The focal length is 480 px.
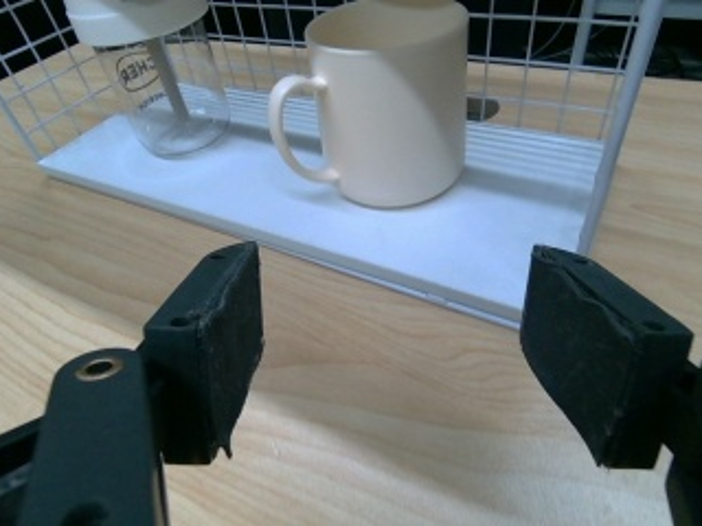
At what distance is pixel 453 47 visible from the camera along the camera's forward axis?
223 millimetres

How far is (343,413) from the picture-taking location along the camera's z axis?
20.7cm

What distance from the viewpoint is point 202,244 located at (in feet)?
0.982

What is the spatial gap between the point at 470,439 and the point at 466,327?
56mm

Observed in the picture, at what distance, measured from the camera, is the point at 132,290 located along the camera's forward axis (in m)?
0.279

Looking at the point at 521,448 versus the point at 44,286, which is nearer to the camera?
the point at 521,448

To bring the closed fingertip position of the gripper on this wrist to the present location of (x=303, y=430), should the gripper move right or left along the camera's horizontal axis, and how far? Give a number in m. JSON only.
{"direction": "left", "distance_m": 0.030}

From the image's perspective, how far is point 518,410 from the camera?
198 millimetres

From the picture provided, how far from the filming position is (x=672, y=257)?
24.5 cm

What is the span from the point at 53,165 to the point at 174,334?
36.7 cm

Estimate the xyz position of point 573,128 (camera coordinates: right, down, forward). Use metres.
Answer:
(0.158, -0.096, 0.337)

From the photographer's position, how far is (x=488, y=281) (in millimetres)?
228

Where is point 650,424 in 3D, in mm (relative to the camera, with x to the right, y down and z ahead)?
(45, 24, 71)

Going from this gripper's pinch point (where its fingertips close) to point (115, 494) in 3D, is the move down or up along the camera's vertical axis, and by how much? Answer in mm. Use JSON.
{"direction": "down", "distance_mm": 18}

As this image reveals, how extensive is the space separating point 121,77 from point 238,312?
277mm

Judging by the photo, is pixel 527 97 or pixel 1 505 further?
pixel 527 97

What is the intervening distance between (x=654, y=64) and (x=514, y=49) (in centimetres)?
50.0

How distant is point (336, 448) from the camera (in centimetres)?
19.6

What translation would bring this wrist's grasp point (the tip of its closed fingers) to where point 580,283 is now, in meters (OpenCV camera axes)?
(0.030, -0.003, -0.030)

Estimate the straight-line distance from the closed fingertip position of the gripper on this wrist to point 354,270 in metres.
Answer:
0.145

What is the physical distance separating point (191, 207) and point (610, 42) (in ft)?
6.336

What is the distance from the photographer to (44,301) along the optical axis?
281 mm

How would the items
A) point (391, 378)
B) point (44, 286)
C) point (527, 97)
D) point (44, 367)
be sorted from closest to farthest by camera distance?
point (391, 378) → point (44, 367) → point (44, 286) → point (527, 97)

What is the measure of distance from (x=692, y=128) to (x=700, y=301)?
0.163 metres

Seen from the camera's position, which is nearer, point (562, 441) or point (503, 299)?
point (562, 441)

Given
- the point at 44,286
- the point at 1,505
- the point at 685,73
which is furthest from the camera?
the point at 685,73

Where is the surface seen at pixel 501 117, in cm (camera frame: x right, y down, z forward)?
(11.5, -11.1, 36.2)
